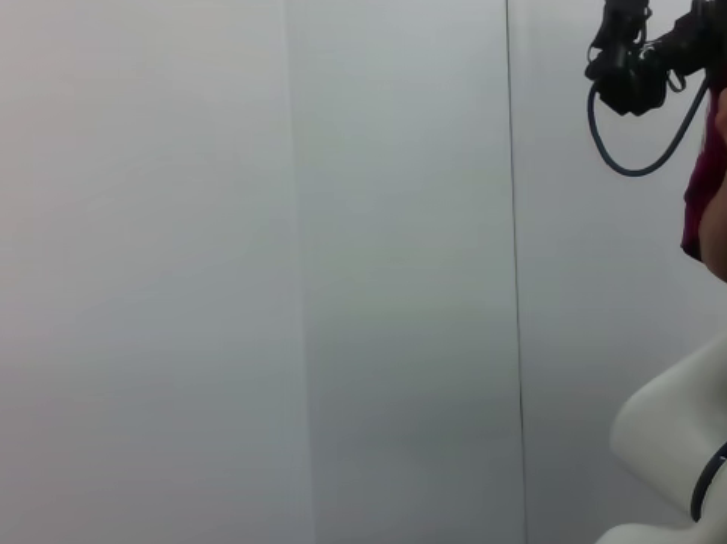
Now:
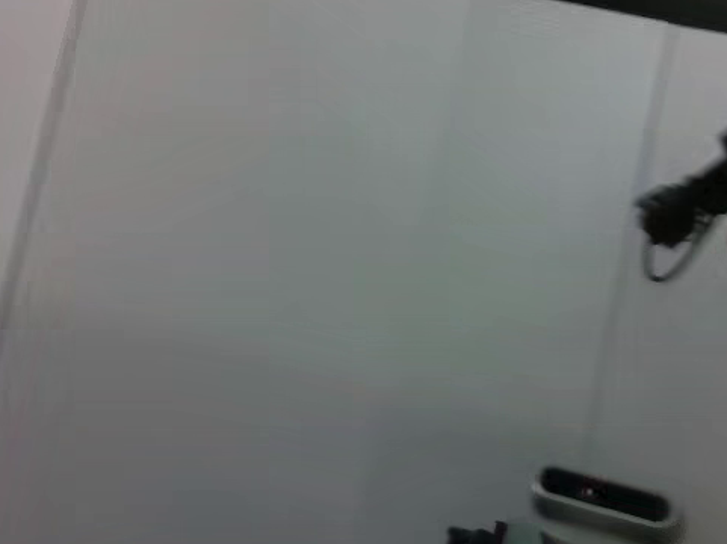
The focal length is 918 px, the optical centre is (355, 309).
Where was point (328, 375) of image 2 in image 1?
[248, 363]
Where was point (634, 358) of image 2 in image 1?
[551, 238]
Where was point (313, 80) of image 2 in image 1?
[144, 45]
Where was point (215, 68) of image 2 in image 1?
[27, 59]
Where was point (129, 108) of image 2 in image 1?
out of view
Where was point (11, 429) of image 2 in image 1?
out of view
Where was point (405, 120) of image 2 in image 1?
[258, 65]
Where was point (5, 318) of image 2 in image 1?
out of view
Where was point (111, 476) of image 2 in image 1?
[44, 534]
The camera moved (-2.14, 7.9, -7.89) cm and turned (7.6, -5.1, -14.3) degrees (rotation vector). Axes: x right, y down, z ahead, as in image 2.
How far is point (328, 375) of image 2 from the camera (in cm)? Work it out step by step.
In image 1: (248, 363)
Lens distortion: small
Without the rotation = (248, 363) rotated by (-7.6, 5.1, 14.3) degrees = (303, 466)
Disparity in y = 466 − 375 = 91 px
Pixels from centre = 466 − 309 = 157 px
Depth = (focal length × move down − pixels from centre × move ahead) / disparity = (918 × 7.9 − 157 × (-7.89)) / 91 = (7252.2 − (-1238.73)) / 91 = 8490.93 / 91 = 93.3 cm
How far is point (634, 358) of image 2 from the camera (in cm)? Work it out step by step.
In image 1: (551, 238)
Lens distortion: small
Without the rotation = (551, 238) rotated by (-7.6, 5.1, 14.3) degrees = (635, 421)
Disparity in y = 421 − 358 = 63 px
Pixels from centre = 421 − 309 = 112 px
Depth = (focal length × move down − pixels from centre × move ahead) / disparity = (918 × 7.9 − 112 × (-7.89)) / 63 = (7252.2 − (-883.68)) / 63 = 8135.88 / 63 = 129.1 cm
